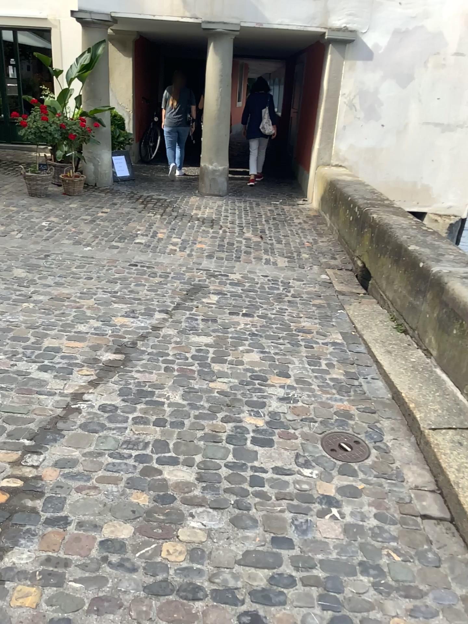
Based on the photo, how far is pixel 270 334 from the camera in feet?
11.6

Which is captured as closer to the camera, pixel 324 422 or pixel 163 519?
pixel 163 519

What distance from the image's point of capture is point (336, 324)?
380 cm

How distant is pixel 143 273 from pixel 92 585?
300cm

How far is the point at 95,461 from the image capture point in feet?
7.09

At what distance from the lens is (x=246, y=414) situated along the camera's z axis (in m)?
2.60

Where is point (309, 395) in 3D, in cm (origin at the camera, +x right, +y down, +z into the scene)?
(42, 49, 285)

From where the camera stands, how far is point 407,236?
4.06 m

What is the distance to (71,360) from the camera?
290cm

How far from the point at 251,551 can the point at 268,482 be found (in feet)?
1.20

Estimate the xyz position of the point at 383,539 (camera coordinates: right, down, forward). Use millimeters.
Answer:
(558, 871, 1928)

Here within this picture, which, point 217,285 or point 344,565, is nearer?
point 344,565

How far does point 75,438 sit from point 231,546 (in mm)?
863

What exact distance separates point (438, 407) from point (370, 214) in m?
2.61

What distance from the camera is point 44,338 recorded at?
312 cm

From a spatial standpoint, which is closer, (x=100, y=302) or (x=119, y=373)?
(x=119, y=373)

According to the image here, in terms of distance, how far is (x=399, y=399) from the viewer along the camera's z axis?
2885mm

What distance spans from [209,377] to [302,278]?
80.8 inches

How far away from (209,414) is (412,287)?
6.28 feet

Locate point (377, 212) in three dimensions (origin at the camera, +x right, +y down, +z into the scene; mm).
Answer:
(1369, -880, 4887)

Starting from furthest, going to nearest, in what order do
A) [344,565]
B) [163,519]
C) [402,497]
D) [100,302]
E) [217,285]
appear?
[217,285] → [100,302] → [402,497] → [163,519] → [344,565]

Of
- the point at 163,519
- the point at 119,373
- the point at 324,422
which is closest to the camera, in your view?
the point at 163,519

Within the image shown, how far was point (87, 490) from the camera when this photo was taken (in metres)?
2.01
